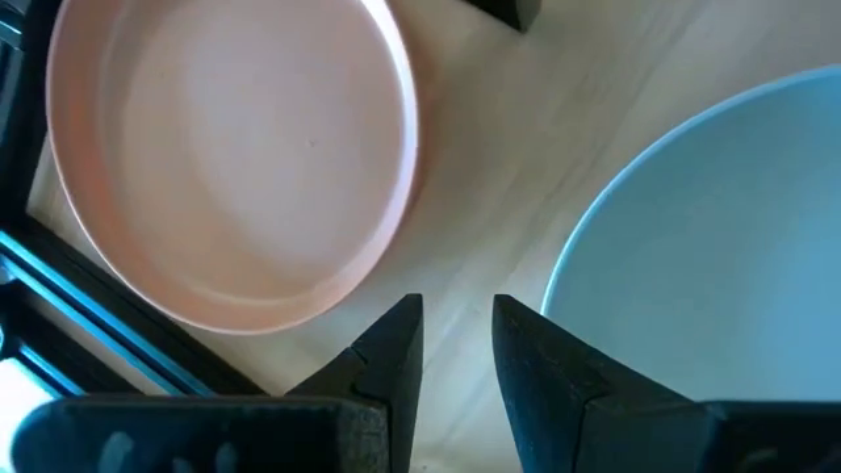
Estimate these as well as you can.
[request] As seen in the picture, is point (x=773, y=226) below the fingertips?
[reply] No
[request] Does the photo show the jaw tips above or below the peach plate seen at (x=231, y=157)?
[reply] Below
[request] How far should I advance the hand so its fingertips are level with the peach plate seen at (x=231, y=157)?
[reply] About 112 mm
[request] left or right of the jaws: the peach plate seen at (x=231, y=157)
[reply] Left
